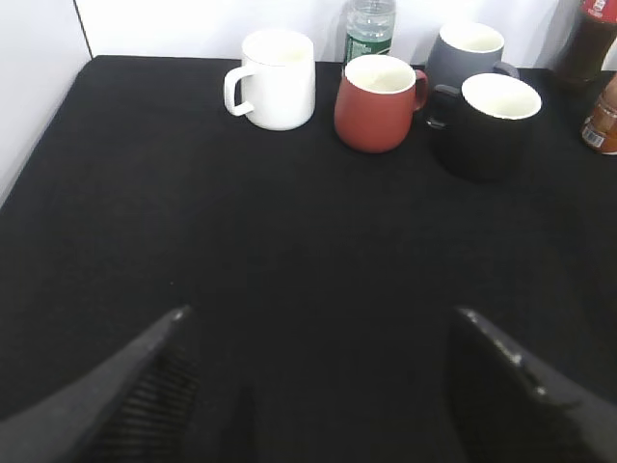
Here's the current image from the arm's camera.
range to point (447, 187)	49.7 centimeters
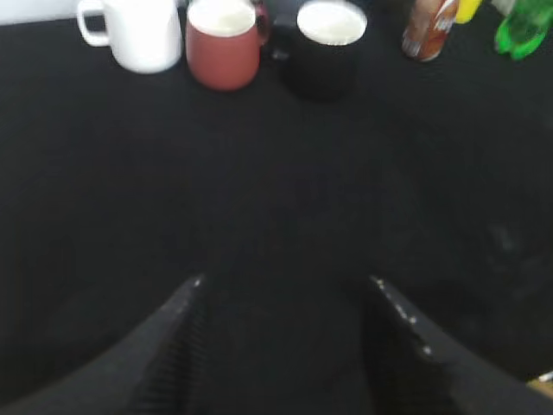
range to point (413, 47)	57.5 centimeters
